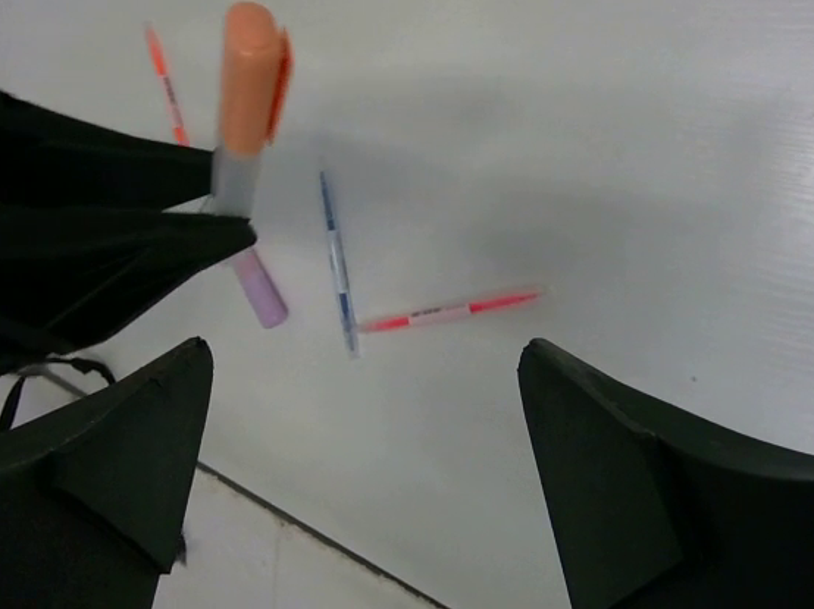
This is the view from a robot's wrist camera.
Please work out how wide the orange cap is. Roughly is fine.
2 cm
camera to the orange cap distance pls
Roughly is fine.
16 cm
Before I go further, how long is the orange cap? Roughly is fine.
5 cm
Please identify which of the pink pen at x=517, y=298 and the blue pen at x=338, y=264 is nearest the camera.
the pink pen
